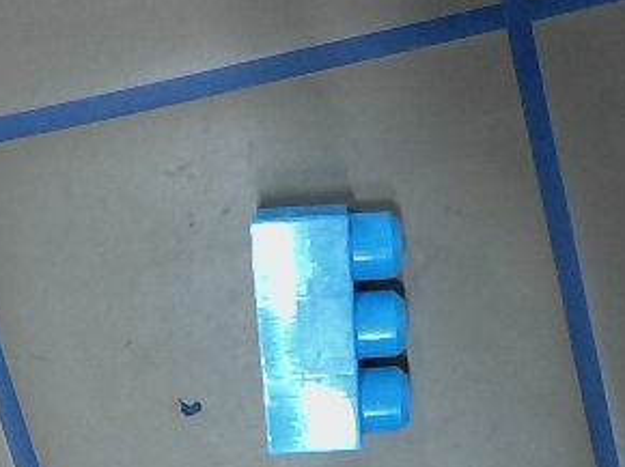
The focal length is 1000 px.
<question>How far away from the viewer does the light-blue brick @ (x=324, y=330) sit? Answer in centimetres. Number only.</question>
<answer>38.6</answer>
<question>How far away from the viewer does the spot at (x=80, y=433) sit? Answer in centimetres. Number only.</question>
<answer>43.0</answer>
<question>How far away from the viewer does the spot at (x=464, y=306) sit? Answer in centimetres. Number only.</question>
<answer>41.3</answer>
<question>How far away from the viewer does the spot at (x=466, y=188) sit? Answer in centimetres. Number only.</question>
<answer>40.5</answer>
